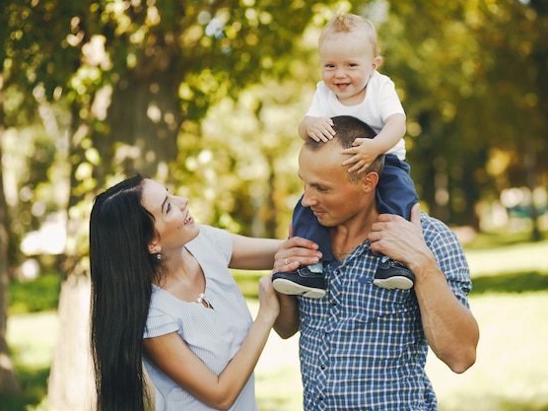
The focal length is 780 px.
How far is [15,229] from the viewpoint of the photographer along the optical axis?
25581mm

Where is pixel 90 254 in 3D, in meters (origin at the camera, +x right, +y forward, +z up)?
(-0.75, 3.17, -0.20)

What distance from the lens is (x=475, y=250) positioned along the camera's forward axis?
3082 centimetres

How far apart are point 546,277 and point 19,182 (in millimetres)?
24438

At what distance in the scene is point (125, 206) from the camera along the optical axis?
10.3 feet

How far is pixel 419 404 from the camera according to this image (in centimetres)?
302

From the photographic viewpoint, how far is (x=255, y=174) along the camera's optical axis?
88.3ft

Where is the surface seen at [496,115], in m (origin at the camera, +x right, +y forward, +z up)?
(5.04, 17.50, 2.03)

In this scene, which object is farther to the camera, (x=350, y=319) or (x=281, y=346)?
(x=281, y=346)

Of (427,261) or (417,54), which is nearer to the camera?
(427,261)

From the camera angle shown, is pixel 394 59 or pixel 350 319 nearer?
pixel 350 319

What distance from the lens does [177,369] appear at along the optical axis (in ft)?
9.86

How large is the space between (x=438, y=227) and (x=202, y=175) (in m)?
4.13

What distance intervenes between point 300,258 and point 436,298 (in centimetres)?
57

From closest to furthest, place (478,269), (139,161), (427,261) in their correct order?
1. (427,261)
2. (139,161)
3. (478,269)

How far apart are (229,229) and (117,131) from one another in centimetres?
135

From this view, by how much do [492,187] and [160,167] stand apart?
126ft

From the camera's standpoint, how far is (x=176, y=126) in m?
7.26

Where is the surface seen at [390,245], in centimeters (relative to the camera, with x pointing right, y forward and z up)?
(44, 293, -15)

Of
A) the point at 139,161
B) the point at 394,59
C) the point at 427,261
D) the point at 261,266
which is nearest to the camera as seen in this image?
the point at 427,261

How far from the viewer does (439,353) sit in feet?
9.51

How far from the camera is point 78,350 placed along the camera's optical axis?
23.4ft

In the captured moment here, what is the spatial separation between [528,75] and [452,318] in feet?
46.5
